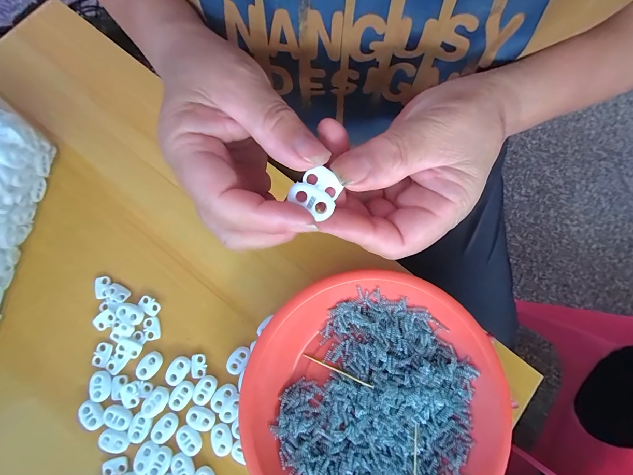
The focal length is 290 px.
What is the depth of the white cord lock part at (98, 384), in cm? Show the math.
Endpoints: (100, 370), (100, 402)
Actual size ≈ 2.5 cm
Apparent size = 402 − 370 = 32 px
Depth = focal length × actual size / apparent size = 290 × 2.5 / 32 = 22.7 cm
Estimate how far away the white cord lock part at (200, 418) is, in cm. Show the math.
Endpoints: (185, 418), (215, 418)
Actual size ≈ 2.4 cm
Apparent size = 215 − 185 = 30 px
Depth = focal length × actual size / apparent size = 290 × 2.4 / 30 = 23.2 cm
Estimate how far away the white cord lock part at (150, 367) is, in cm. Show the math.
Endpoints: (160, 352), (137, 378)
Actual size ≈ 2.8 cm
Apparent size = √((160 − 137)² + (378 − 352)²) = 35 px
Depth = focal length × actual size / apparent size = 290 × 2.8 / 35 = 23.2 cm
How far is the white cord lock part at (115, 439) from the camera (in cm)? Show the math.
Endpoints: (97, 442), (130, 442)
Actual size ≈ 2.4 cm
Apparent size = 130 − 97 = 33 px
Depth = focal length × actual size / apparent size = 290 × 2.4 / 33 = 21.1 cm
